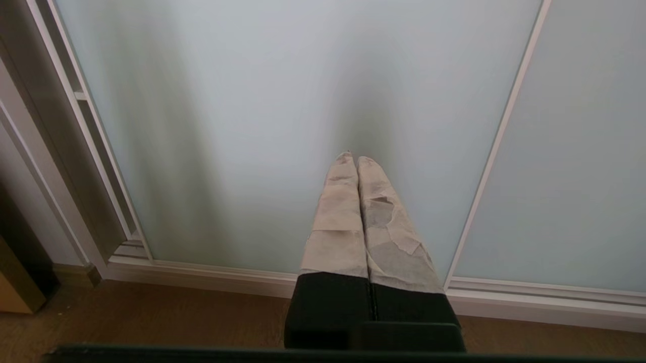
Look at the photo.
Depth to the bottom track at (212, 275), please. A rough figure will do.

36 inches

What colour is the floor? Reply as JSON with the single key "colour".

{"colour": "brown"}

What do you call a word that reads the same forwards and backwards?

A palindrome

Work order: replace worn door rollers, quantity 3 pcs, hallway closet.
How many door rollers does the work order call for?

The work order calls for 3 pcs.

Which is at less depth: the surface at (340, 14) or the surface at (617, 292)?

the surface at (340, 14)

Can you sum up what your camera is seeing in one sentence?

My gripper, with its two fingers wrapped in pale tape, is in front of frosted sliding panels with light frames above a brown floor.

